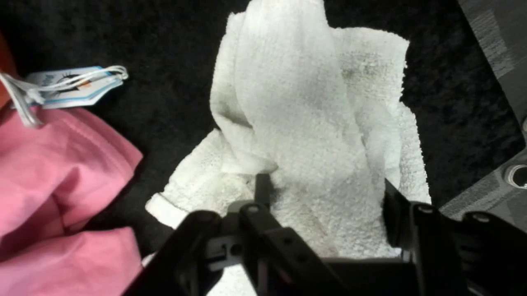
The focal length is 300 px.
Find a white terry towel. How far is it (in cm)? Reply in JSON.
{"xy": [313, 119], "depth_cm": 15.7}
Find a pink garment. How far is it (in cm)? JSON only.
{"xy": [68, 160], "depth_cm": 14.8}
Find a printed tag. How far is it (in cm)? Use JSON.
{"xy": [83, 95], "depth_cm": 16.3}
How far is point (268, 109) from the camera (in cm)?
16.1
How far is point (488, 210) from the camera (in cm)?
125.9
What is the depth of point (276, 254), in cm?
8.9
